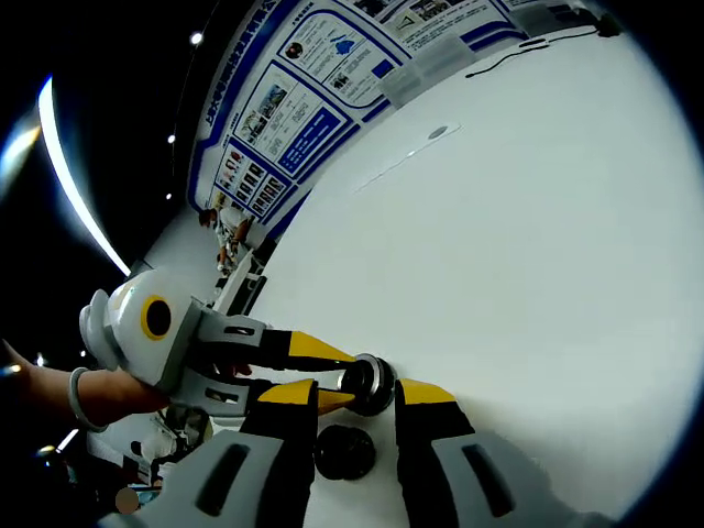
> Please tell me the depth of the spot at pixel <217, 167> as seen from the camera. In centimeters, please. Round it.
276 cm from the camera.
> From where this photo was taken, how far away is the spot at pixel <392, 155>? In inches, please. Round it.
That's 17 in.
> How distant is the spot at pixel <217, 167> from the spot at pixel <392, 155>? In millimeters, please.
Around 3411 mm, point to point.
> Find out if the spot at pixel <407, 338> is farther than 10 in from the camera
No
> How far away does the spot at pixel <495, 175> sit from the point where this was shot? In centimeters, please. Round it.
18 cm, roughly.
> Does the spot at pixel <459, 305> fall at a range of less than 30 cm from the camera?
Yes
